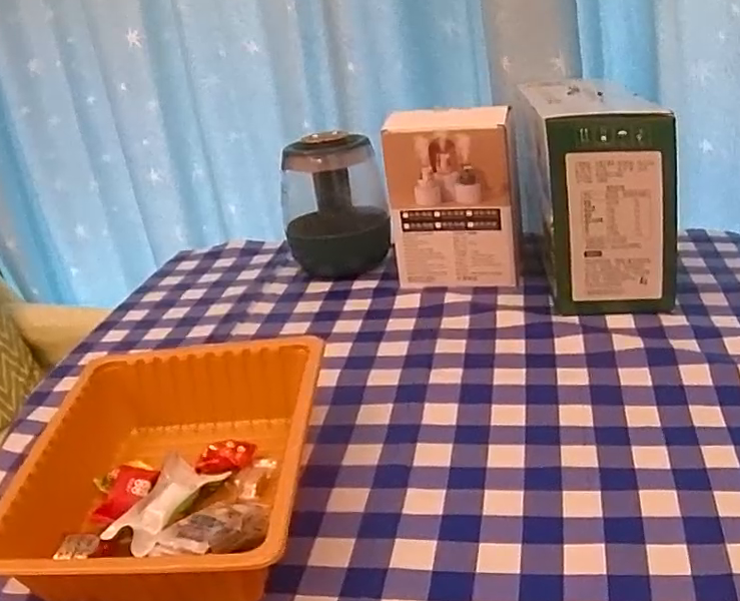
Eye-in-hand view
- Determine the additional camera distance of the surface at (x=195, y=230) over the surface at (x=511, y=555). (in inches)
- By about 36.0 inches.
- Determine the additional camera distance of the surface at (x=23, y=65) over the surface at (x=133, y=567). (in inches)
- By about 38.0 inches.
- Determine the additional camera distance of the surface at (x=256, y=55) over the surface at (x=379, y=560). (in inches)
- By about 27.4 inches.
